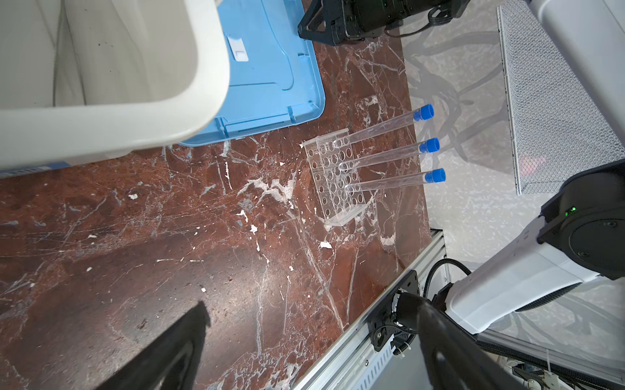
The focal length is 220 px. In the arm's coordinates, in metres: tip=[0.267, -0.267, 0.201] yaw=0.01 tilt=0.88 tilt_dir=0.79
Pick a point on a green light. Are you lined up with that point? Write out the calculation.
Green light: at (570, 211)
Going straight down, the gripper lands at: (194, 260)
Error right in the image ≈ 0.291 m
Error up in the image ≈ 0.046 m
Image right, in the arm's axes = (cos(yaw), sin(yaw)) = (cos(0.01), sin(0.01)) = (1.000, 0.010)
Image up, in the arm's axes = (-sin(yaw), cos(yaw)) = (-0.010, 1.000)
Move = error right × image right + error up × image up = 0.291 × (1.000, 0.010) + 0.046 × (-0.010, 1.000) = (0.291, 0.049) m
Goal = tip + move = (0.267, -0.267) + (0.291, 0.049) = (0.558, -0.218) m
Distance to move = √(0.291² + 0.049²) = 0.295 m
Lined up (within 0.02 m)? 0.295 ≥ 0.02, so no
